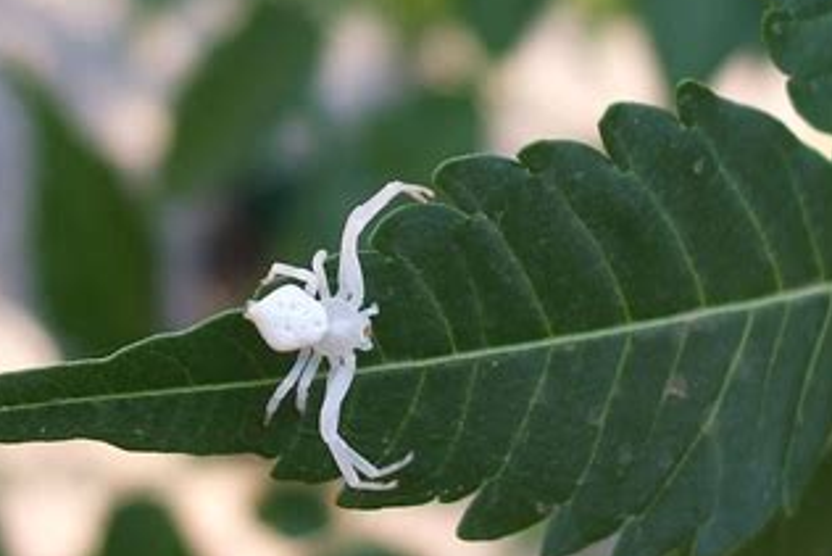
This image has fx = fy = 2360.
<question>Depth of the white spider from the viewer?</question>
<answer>4.8 inches</answer>
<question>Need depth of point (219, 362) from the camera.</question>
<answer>4.4 inches</answer>
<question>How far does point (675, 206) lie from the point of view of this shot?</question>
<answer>4.6 inches</answer>
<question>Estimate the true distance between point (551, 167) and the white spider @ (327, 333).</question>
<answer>0.6 inches</answer>
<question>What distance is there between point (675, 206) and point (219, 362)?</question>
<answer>0.9 inches</answer>
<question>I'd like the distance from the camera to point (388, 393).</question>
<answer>4.5 inches</answer>
